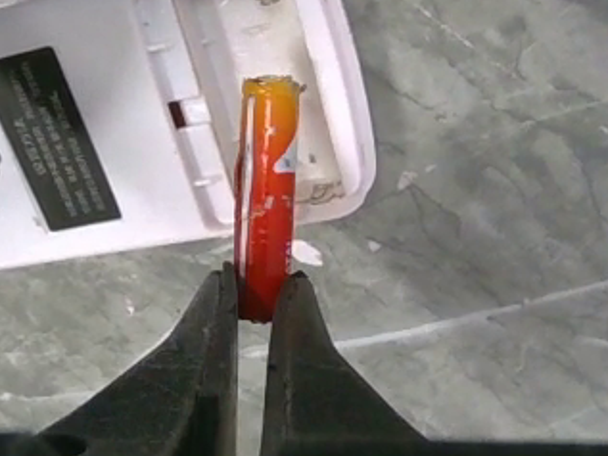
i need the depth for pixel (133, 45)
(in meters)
0.151 m
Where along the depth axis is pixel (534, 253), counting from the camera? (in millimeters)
178 mm
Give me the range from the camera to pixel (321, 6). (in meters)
0.144 m
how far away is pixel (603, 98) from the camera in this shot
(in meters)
0.159 m
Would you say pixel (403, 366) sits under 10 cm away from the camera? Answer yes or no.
no
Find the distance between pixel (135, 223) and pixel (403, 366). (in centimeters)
7.3 cm
